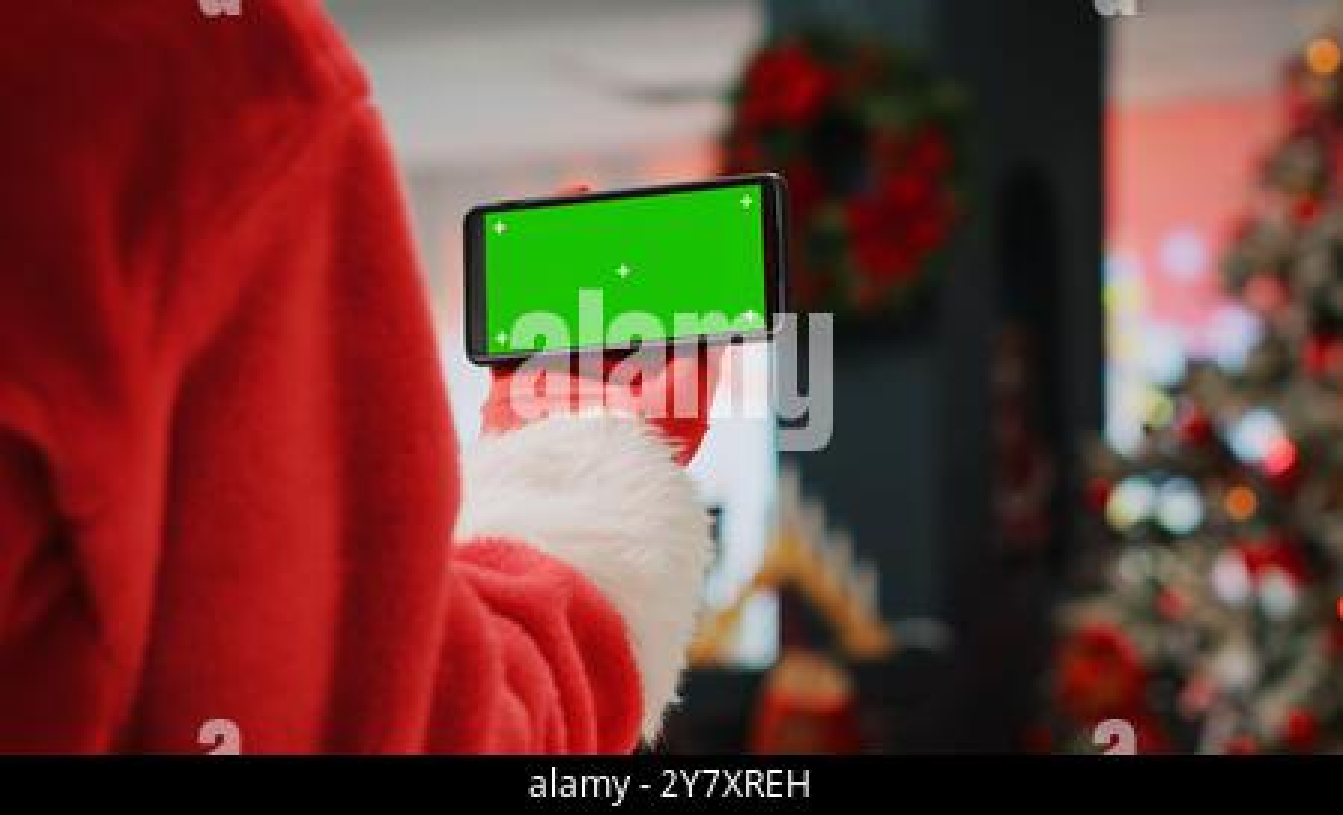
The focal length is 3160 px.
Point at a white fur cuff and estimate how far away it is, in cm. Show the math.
Position in the image: (601, 526)
Edges: (517, 431), (693, 631)
Apparent span = √((693 - 517)² + (631 - 431)²) = 266 px
Actual span ≈ 12.9 cm
Distance = focal length · actual span / apparent span = 3160 · 12.9 / 266 = 153.2 cm
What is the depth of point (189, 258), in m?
1.268
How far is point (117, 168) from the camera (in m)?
1.271
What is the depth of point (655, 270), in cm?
143.0
